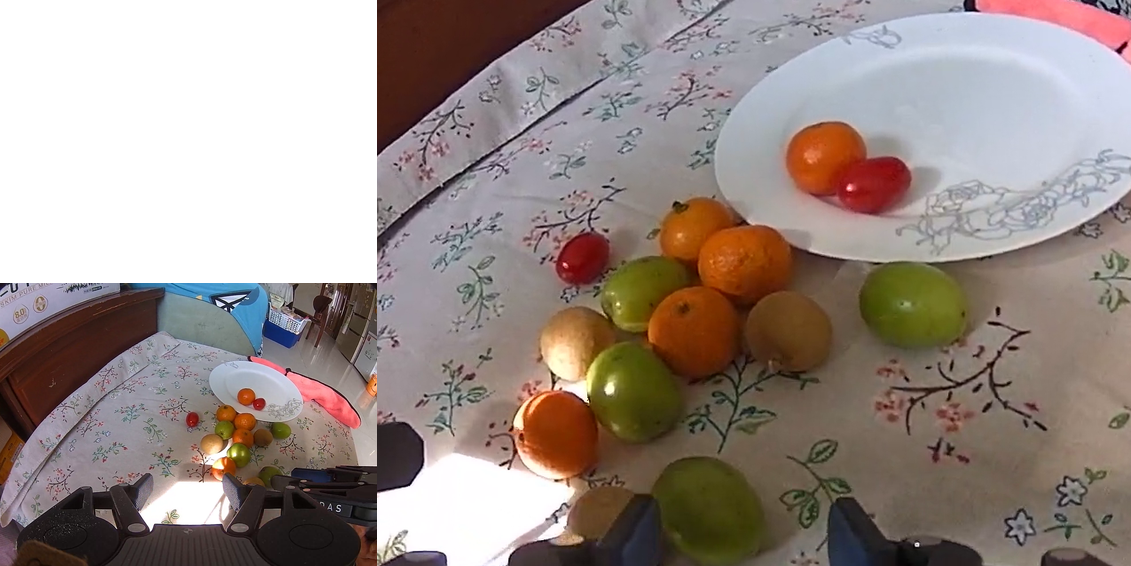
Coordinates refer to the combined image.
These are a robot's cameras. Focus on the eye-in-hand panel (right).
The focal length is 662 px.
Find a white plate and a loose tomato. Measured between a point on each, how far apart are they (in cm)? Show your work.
White plate: pixel (1035, 79), depth ≈ 28.5 cm
Loose tomato: pixel (582, 257), depth ≈ 28.0 cm
Difference in the image plane ≈ 23.5 cm
Depth difference = 28.5 - 28.0 = 0.5 cm
Total distance = sqrt(difference in the image plane^2 + depth difference^2) = sqrt(23.5^2 + 0.5^2) = 23.5 cm
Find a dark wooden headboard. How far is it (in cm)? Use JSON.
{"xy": [395, 25], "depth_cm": 35.9}
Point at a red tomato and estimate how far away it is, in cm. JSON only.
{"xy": [872, 183], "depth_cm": 24.6}
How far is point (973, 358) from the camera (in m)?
0.209
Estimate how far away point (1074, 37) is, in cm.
28.2
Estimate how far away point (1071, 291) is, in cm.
21.6
